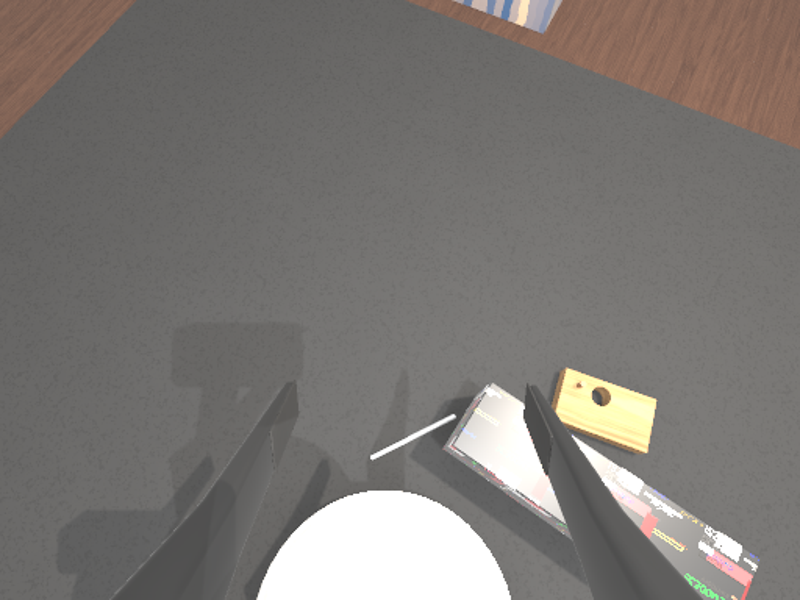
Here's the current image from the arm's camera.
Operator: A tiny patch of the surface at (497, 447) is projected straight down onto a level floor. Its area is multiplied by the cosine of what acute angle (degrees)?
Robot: 0 deg
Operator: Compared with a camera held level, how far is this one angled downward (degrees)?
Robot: 71 deg
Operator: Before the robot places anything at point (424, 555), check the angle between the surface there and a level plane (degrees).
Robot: 0 deg
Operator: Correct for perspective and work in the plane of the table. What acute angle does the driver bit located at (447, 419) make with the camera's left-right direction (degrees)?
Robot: 26 deg
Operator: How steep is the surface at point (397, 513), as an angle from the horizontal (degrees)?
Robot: 28 deg
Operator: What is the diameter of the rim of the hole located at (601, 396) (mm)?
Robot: 16 millimetres
